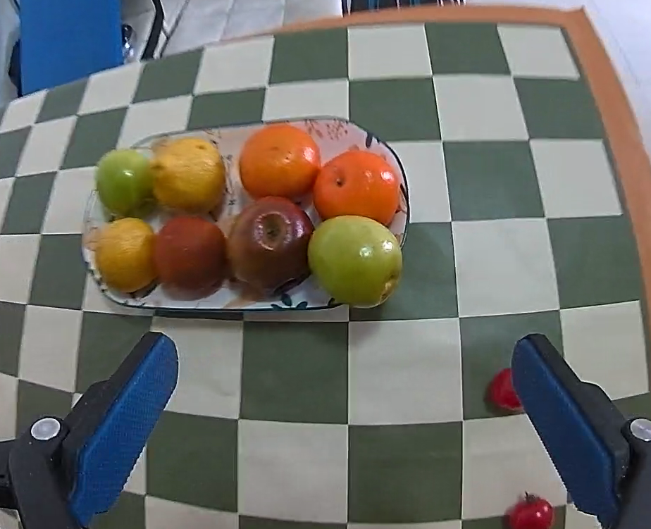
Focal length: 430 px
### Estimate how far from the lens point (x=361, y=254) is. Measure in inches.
9.9 in

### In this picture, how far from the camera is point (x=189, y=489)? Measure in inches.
11.6 in

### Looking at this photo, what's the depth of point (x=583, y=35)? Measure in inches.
14.5 in

